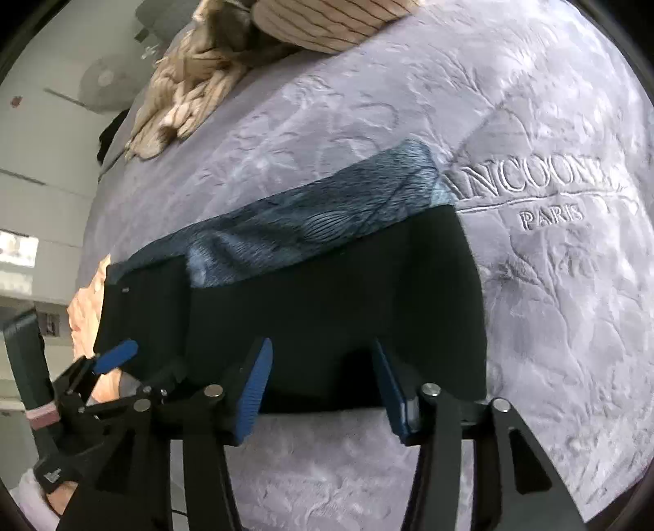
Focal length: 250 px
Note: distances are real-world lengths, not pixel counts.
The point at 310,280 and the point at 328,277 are 13 mm apart.
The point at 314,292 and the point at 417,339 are 68 mm apart.
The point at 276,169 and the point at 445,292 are 181 mm apart.
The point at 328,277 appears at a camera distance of 153 mm.
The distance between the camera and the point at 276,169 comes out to 216 mm.
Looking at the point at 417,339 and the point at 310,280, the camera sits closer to the point at 417,339.
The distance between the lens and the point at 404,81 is 157 mm.
